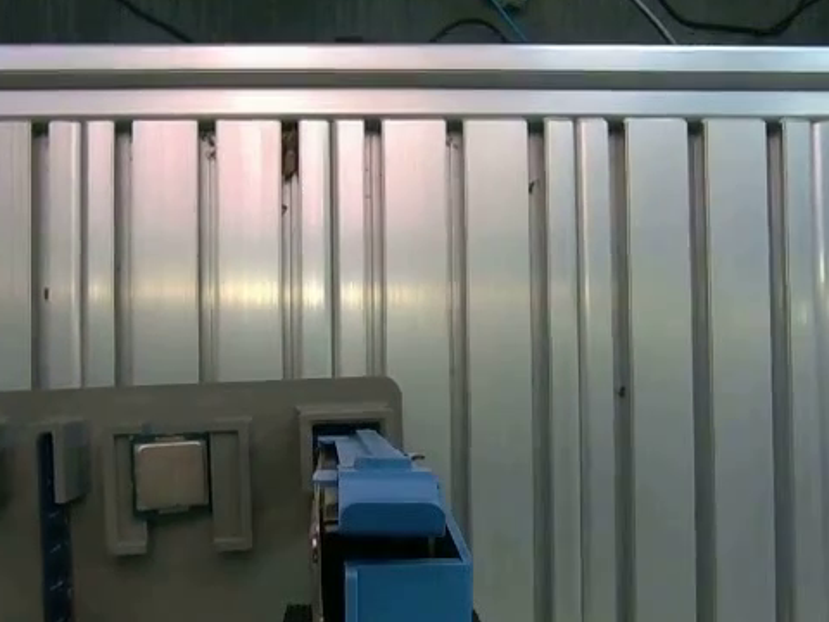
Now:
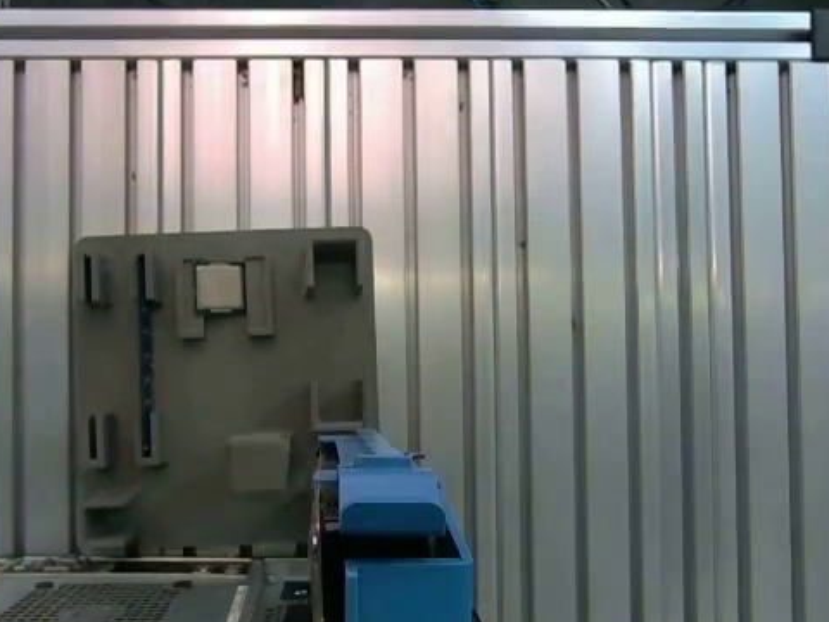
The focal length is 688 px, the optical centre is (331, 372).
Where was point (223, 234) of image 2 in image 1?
[177, 388]
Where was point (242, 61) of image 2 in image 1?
[206, 122]
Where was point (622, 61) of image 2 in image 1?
[770, 121]
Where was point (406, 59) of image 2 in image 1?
[451, 119]
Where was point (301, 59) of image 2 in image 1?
[294, 119]
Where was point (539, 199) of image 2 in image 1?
[649, 327]
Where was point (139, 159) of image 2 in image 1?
[51, 268]
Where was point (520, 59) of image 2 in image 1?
[620, 119]
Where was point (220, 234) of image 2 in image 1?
[172, 388]
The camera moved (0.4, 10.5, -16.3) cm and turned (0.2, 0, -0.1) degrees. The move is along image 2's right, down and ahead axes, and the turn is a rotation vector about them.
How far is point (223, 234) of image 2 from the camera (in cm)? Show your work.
Match in image 1: (177, 388)
Lens distortion: small
Without the rotation = (177, 388) rotated by (-0.2, 0, 0.1) degrees = (177, 390)
Disparity in y = 390 - 234 = 156 px
Pixels from centre = 390 - 372 = 18 px
Depth = (focal length × move down - pixels from centre × move ahead) / disparity = (688 × 10.5 - 18 × (-16.3)) / 156 = (7224 - (-293.4)) / 156 = 7517.4 / 156 = 48.2 cm
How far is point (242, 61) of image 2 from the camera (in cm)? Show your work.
Match in image 1: (206, 122)
Lens distortion: small
Without the rotation = (206, 122) rotated by (-0.2, 0, 0.1) degrees = (207, 124)
Disparity in y = 124 - 61 = 63 px
Pixels from centre = 124 - 372 = -248 px
Depth = (focal length × move down - pixels from centre × move ahead) / disparity = (688 × 10.5 - (-248) × (-16.3)) / 63 = (7224 - 4042.4) / 63 = 3181.6 / 63 = 50.5 cm
